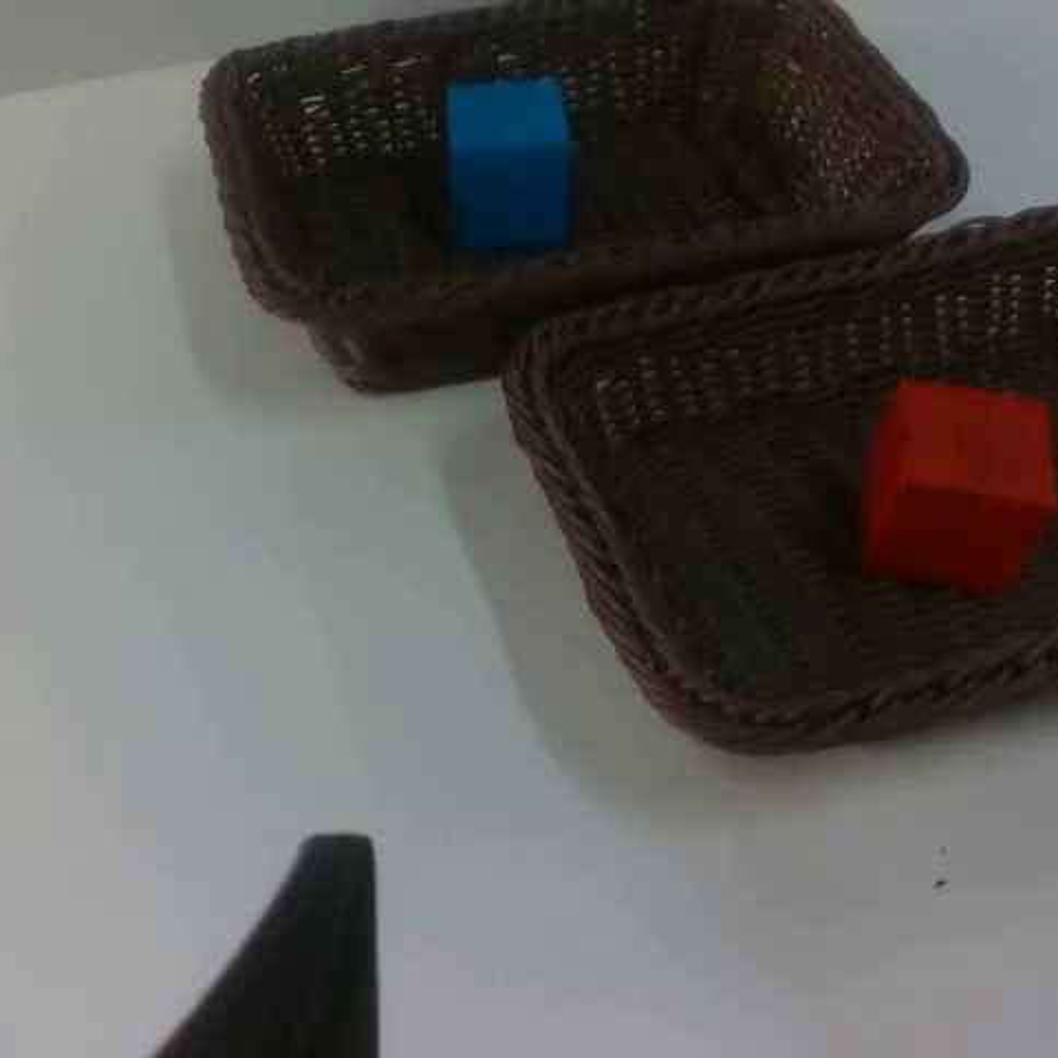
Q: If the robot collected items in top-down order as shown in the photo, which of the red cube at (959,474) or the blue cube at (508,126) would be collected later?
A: the red cube
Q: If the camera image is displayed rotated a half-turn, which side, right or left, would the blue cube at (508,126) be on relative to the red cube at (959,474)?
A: right
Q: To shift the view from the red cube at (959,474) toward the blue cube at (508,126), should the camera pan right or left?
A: left
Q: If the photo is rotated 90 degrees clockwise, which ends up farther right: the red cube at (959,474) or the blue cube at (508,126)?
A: the blue cube
